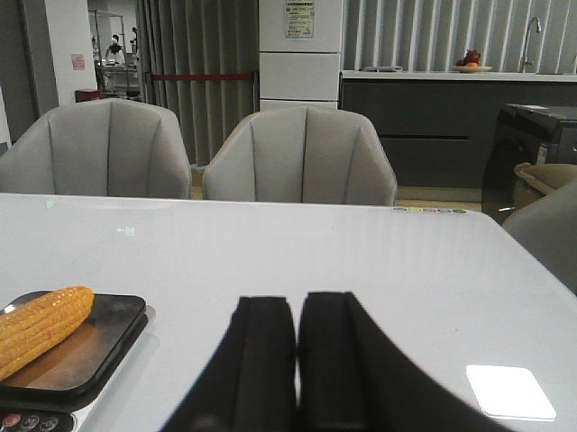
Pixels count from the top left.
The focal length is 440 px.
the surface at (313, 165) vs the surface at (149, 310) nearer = the surface at (149, 310)
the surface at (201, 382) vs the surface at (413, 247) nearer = the surface at (201, 382)
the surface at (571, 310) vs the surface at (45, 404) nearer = the surface at (45, 404)
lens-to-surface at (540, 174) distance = 151 centimeters
